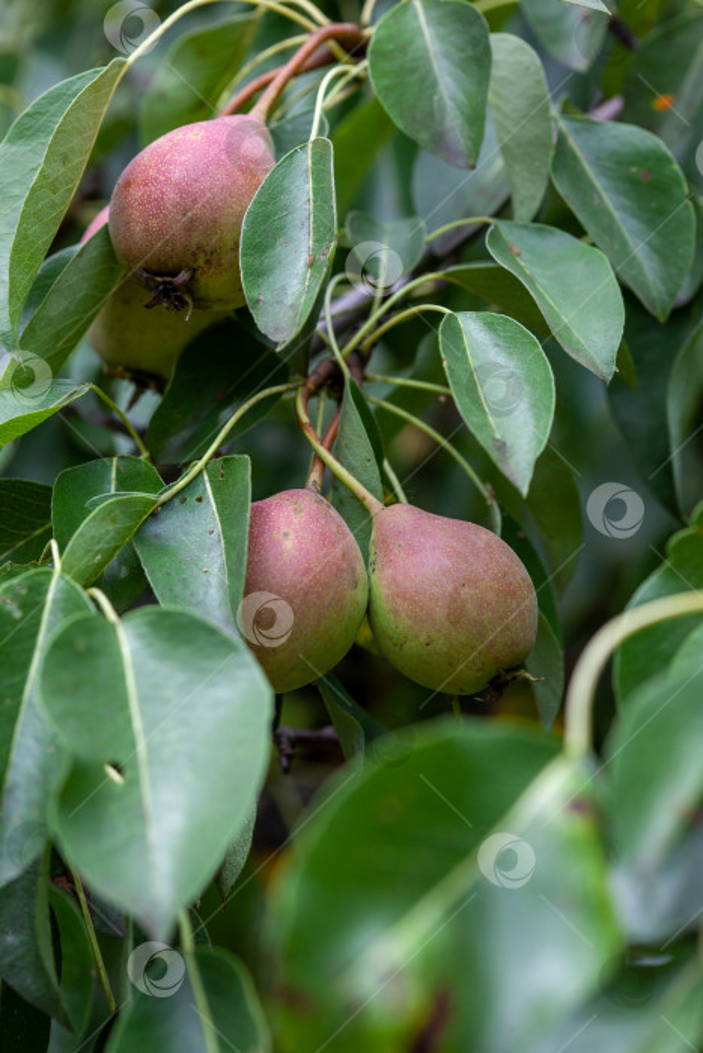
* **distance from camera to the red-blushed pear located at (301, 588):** 50.8 cm.
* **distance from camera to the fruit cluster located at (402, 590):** 52.7 cm.
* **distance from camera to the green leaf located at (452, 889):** 39.4 cm.
